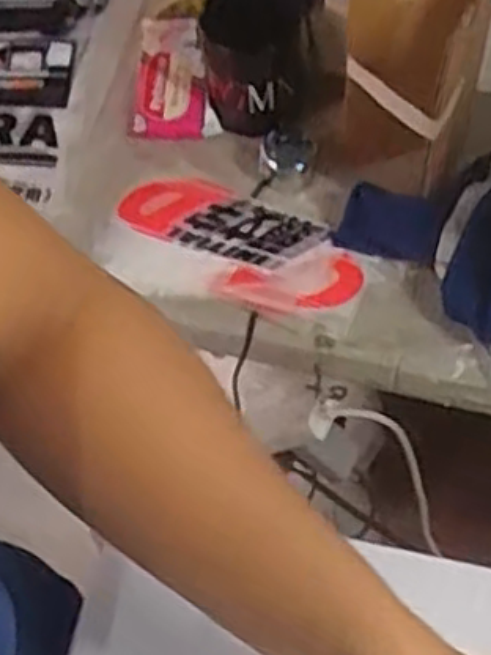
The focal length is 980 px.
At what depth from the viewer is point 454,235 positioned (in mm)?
765

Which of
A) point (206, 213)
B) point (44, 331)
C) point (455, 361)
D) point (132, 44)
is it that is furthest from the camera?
point (132, 44)

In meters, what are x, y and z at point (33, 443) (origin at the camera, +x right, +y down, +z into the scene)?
(-0.093, 0.051, 0.432)

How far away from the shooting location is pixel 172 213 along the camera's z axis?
2.700 feet

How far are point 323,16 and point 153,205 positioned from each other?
212 millimetres

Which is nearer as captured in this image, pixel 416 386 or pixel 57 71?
pixel 416 386

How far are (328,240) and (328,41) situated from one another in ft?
0.575

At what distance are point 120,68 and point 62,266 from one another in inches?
21.46

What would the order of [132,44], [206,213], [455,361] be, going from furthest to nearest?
1. [132,44]
2. [206,213]
3. [455,361]

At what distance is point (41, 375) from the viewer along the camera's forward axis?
1.341ft

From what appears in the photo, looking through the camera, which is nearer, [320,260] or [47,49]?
[320,260]

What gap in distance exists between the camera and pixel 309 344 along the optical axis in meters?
0.762

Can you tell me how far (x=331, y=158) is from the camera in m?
0.872

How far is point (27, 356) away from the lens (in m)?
0.408

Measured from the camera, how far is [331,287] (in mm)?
772

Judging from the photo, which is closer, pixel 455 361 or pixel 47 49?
pixel 455 361

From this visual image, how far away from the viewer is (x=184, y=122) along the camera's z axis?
2.849ft

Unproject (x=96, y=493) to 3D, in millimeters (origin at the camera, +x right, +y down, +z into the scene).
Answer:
(-64, 71, 422)

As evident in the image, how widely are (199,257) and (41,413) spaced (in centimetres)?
40.1

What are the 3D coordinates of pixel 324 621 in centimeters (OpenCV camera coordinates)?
(3.1, 11.4, 38.0)

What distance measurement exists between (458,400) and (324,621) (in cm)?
39.7

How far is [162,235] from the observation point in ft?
2.671

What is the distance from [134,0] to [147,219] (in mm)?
270
